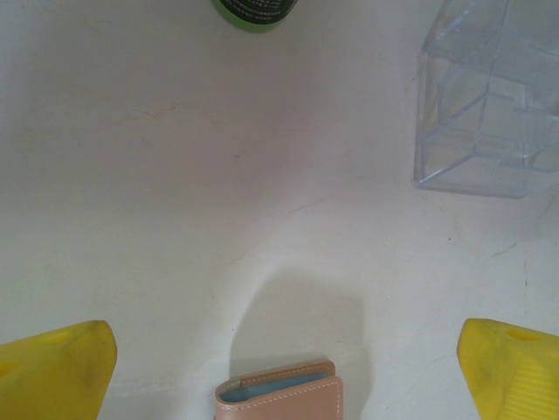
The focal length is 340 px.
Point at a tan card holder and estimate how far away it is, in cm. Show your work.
Location: (301, 391)
Opposite edges: (217, 390), (342, 390)
Apparent size = 342 - 217 = 125 px
Actual size: about 7.2 cm
Depth = focal length * actual size / apparent size = 340 * 7.2 / 125 = 19.6 cm
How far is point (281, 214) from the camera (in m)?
0.204
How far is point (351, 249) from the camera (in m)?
0.220
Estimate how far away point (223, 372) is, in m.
0.193
